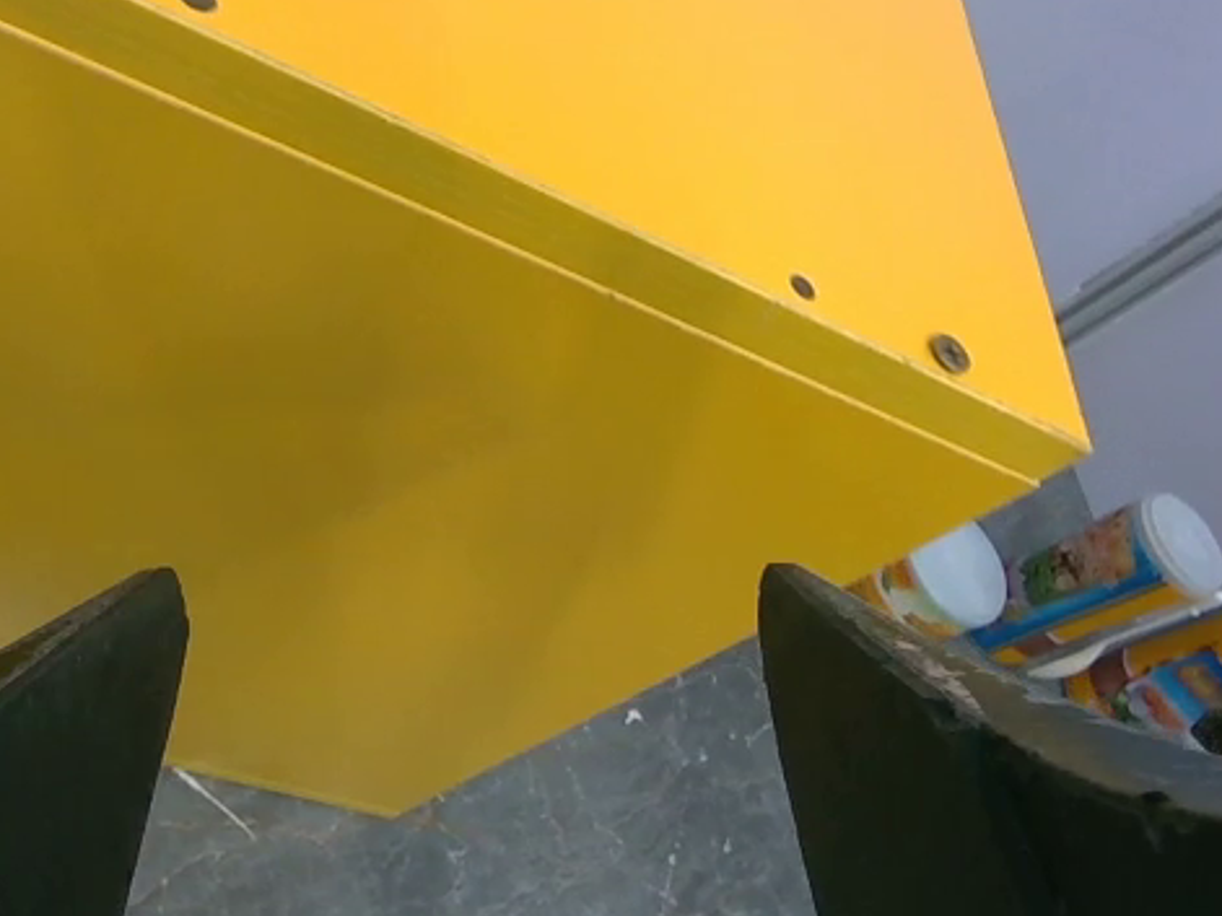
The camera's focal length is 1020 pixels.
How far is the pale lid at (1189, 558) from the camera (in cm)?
58.4
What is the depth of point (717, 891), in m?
0.506
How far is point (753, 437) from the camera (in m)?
0.189
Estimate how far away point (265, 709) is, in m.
0.343
